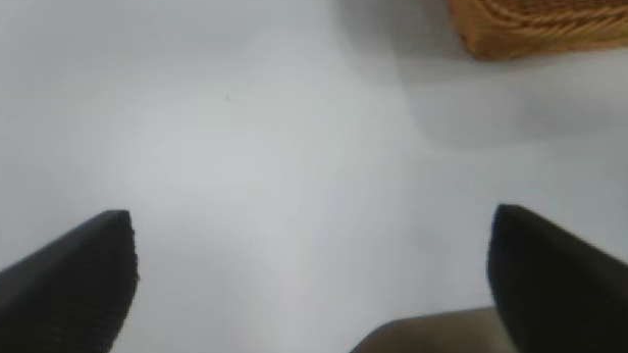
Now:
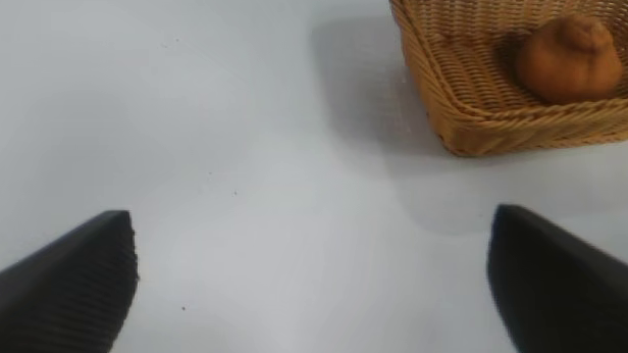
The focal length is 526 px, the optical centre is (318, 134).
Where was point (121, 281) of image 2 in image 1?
on the gripper
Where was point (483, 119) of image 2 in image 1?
[519, 26]
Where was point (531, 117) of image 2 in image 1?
[575, 23]
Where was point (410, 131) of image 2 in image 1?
[428, 27]
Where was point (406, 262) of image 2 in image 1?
[416, 179]
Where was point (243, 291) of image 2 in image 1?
[241, 209]
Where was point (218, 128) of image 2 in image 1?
[210, 22]
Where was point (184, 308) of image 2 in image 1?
[179, 227]
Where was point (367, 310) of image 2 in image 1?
[373, 230]
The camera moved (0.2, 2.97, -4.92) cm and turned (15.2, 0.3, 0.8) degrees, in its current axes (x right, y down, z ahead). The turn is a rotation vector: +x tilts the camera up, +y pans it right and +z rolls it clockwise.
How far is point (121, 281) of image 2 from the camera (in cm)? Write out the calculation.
In image 1: it moves with the camera, so can't triangulate
Depth ~ 11.6 cm
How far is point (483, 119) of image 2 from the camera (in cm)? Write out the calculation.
In image 1: (519, 26)
Lens distortion: small
Corrected for the turn = (519, 26) rotated by (-15.2, -0.3, -0.8) degrees = (511, 164)
Disparity in y = 164 - 119 = 45 px
Pixels from centre = 164 - 134 = 30 px
Depth = (focal length * move down - pixels from centre * move ahead) / disparity = (526 * 2.97 - 30 * (-4.92)) / 45 = (1562.22 - (-147.6)) / 45 = 1709.82 / 45 = 38.0 cm
